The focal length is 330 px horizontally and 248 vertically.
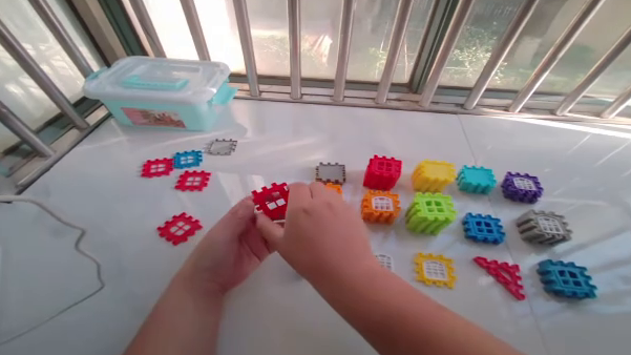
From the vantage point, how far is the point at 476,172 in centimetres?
55.7

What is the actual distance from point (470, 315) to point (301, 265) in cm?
25.1

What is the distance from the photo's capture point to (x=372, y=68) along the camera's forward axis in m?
3.523

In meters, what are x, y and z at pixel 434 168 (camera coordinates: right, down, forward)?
(0.192, -0.021, 0.530)

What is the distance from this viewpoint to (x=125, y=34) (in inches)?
26.72

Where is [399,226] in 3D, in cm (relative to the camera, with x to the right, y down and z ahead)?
(13.0, 9.6, 52.8)

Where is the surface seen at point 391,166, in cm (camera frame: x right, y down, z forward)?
(12.3, -2.6, 53.0)

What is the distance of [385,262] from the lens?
0.482 meters

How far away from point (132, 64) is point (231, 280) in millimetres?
587

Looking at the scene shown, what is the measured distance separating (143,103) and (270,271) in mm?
455

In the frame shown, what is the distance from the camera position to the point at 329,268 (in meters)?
0.322

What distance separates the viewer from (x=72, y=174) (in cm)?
61.4

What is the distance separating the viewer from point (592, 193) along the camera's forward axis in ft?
3.479

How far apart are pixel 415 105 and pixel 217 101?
0.439m

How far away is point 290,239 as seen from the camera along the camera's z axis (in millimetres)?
349

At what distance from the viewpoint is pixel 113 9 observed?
0.616m

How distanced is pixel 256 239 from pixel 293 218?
13.3 cm
